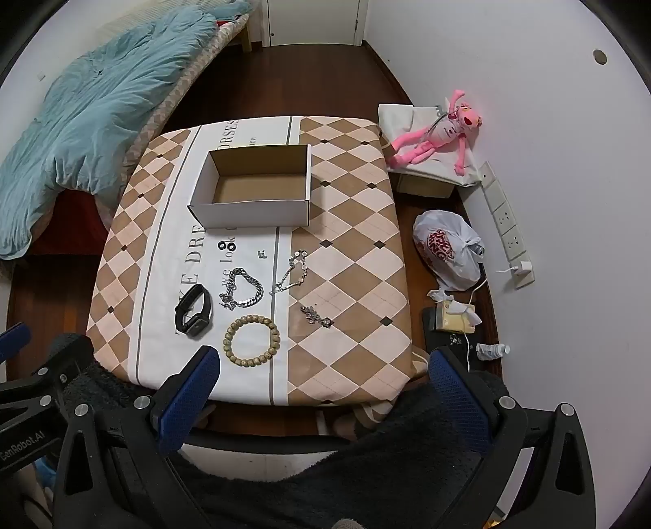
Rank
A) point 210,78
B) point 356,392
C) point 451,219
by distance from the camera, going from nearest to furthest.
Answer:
point 356,392 < point 451,219 < point 210,78

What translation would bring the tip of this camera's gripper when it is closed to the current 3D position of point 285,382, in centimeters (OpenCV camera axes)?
(-5.3, 10.6, 18.6)

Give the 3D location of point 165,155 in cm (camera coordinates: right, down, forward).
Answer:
(-36.8, -28.3, 45.1)

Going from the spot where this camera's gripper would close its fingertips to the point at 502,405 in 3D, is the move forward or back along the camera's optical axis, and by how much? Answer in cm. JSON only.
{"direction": "back", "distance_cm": 7.0}

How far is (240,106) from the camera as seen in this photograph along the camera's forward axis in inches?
46.00

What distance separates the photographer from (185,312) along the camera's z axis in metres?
0.34

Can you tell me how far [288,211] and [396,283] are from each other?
0.632 feet

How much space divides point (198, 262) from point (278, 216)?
0.15 meters

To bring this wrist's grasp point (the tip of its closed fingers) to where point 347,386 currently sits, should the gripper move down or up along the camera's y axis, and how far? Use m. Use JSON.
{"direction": "down", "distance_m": 0.112}

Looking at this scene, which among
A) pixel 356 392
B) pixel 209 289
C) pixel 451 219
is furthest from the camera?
pixel 451 219

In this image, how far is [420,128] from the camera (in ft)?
2.85

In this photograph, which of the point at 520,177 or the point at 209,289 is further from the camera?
the point at 520,177

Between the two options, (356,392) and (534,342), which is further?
(534,342)

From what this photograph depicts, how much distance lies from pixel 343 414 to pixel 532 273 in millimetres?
702

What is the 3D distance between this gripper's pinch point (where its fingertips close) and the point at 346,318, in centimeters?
22.4

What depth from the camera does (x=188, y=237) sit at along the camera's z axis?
381mm

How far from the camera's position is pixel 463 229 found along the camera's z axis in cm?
74.2

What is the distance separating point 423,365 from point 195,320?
0.36 m

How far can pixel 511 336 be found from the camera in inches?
25.14

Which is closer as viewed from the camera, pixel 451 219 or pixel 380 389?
pixel 380 389

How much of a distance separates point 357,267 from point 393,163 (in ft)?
1.83

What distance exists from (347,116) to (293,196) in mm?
1059

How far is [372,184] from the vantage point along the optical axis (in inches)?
17.02

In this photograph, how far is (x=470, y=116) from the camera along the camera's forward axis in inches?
24.55

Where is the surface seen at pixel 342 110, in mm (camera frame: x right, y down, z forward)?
(108, -929, 1177)

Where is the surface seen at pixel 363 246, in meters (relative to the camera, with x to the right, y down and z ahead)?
(0.064, -0.047, 0.388)

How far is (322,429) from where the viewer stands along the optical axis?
1.737ft
